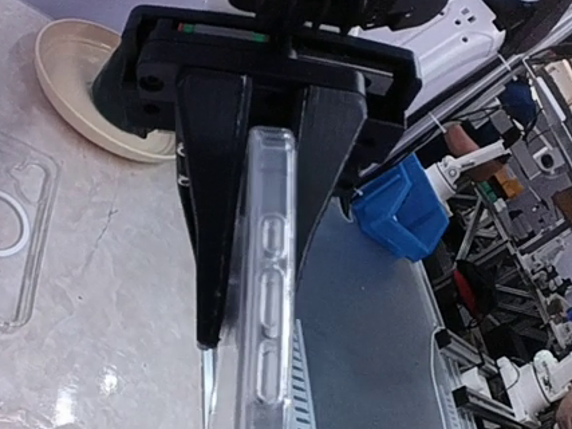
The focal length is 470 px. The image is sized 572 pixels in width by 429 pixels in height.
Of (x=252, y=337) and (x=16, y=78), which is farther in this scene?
(x=16, y=78)

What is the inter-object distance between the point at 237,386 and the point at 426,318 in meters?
0.786

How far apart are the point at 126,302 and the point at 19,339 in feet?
0.311

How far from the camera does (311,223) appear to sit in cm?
13.3

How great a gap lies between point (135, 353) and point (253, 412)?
0.850 ft

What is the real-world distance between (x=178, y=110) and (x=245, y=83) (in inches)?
0.83

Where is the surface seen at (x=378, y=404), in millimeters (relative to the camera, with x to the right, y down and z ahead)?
(110, 216, 511)

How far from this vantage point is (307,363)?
1.482 ft

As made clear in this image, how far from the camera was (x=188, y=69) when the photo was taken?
135mm

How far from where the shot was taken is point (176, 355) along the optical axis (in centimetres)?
33.5

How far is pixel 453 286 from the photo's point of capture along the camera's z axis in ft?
10.053

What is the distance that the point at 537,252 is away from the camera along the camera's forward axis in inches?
127.01

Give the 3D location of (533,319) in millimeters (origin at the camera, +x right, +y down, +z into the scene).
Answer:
(1837, 733, 3107)

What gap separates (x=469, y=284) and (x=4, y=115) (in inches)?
125.88

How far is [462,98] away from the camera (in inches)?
26.87

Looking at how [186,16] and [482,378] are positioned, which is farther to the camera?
[482,378]

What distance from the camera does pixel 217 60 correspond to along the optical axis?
0.448 feet

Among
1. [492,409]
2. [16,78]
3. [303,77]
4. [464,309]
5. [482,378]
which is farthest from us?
[464,309]

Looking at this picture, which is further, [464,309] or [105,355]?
[464,309]

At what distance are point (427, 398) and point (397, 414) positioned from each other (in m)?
0.121

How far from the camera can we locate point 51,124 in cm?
37.3

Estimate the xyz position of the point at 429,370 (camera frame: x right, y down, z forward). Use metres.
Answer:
(0.225, 0.236, 0.683)

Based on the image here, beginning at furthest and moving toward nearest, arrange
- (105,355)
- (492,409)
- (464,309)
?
1. (464,309)
2. (492,409)
3. (105,355)
